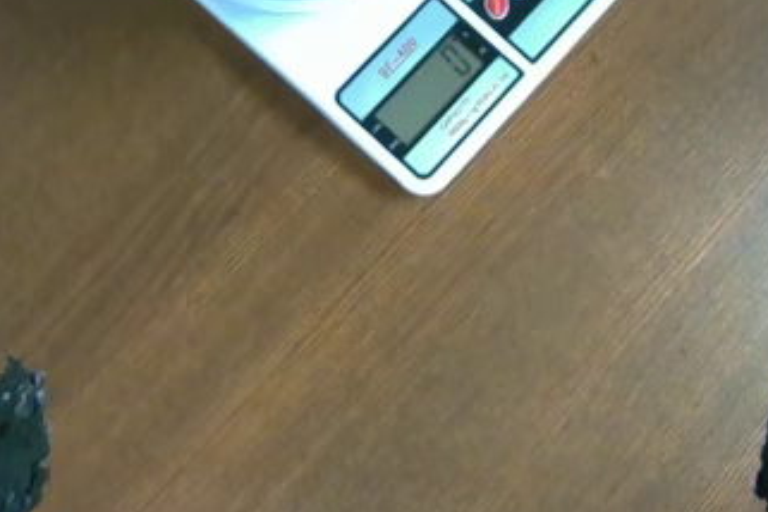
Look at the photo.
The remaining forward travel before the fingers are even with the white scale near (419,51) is 263 millimetres.
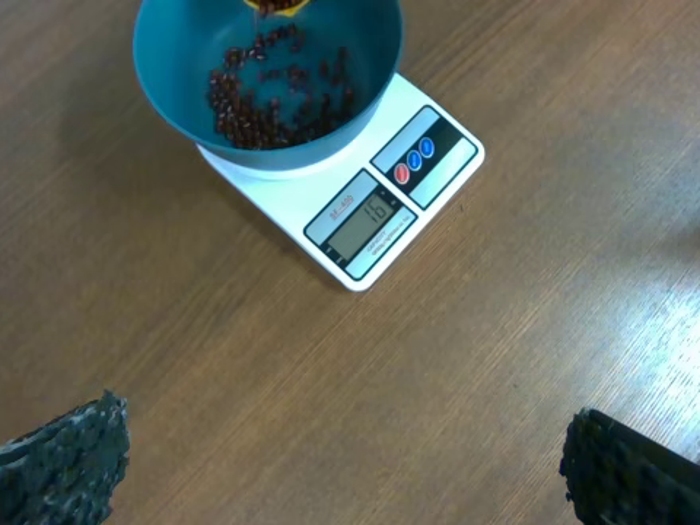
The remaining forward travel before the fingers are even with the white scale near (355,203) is 263 millimetres.
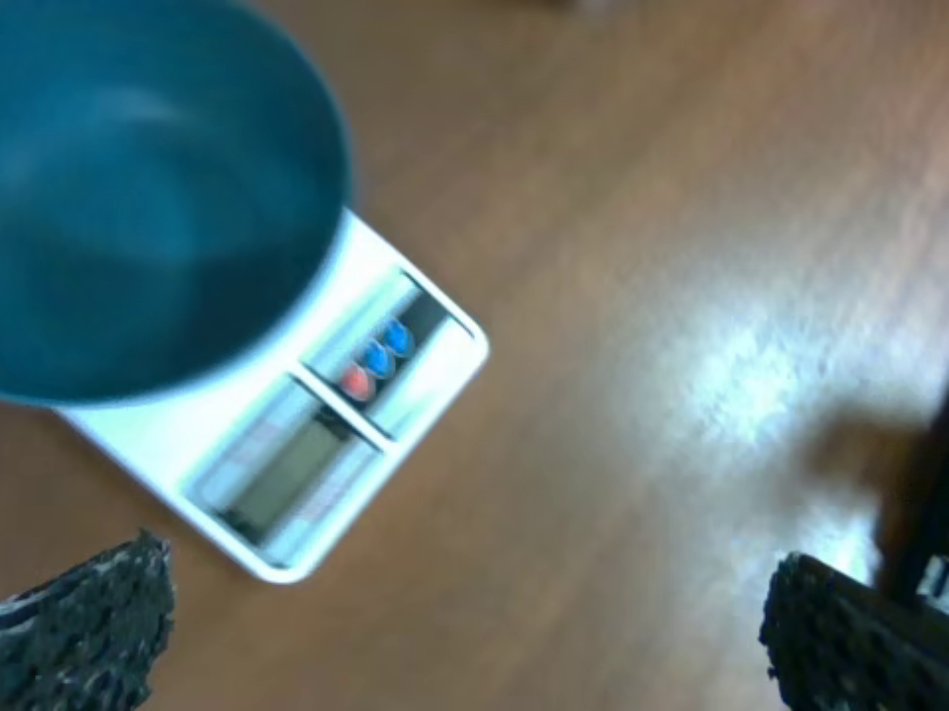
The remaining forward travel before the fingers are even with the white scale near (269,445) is 170 millimetres.
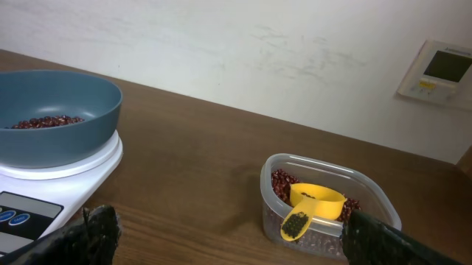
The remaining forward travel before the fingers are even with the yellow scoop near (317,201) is 141 millimetres.
